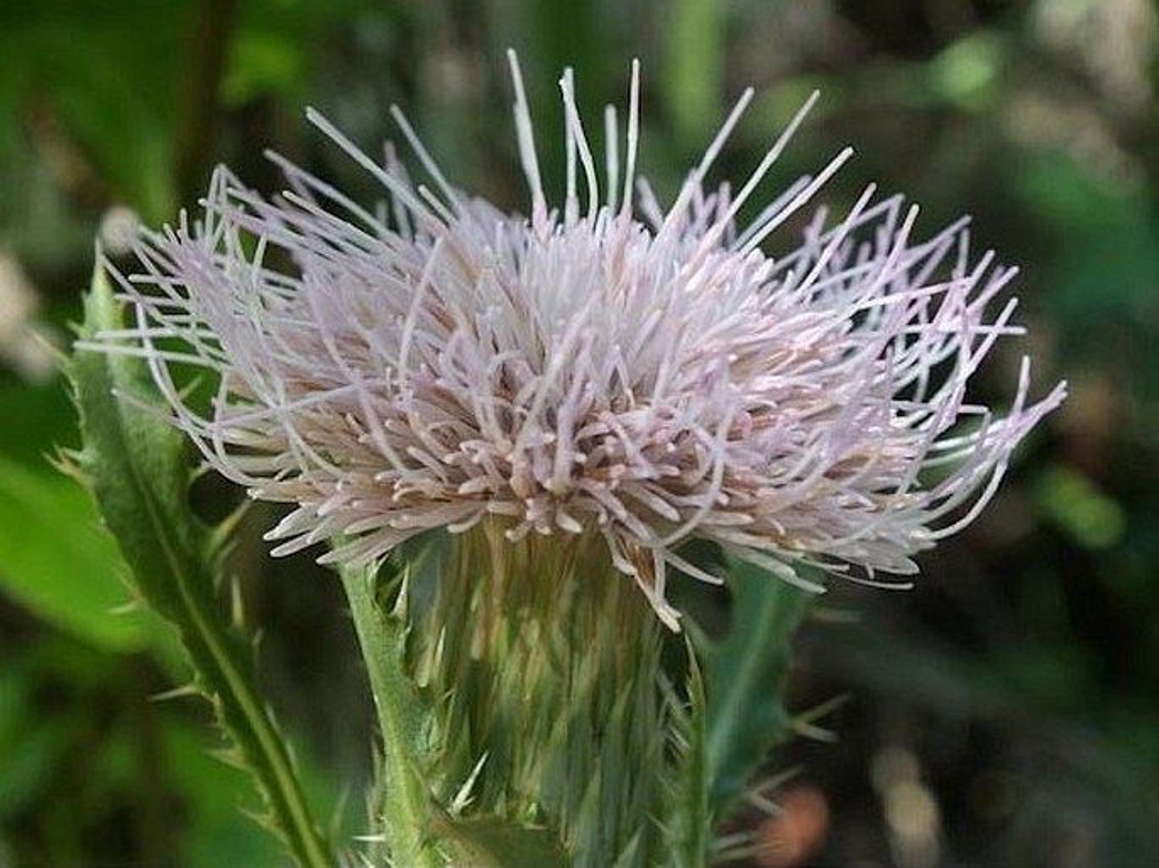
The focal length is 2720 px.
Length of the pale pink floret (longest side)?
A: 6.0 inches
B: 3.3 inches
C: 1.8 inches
C
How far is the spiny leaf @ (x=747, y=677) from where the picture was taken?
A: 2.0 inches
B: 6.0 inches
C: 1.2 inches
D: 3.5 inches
B
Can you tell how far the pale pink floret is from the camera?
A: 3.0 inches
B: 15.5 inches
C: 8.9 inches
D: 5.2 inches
D
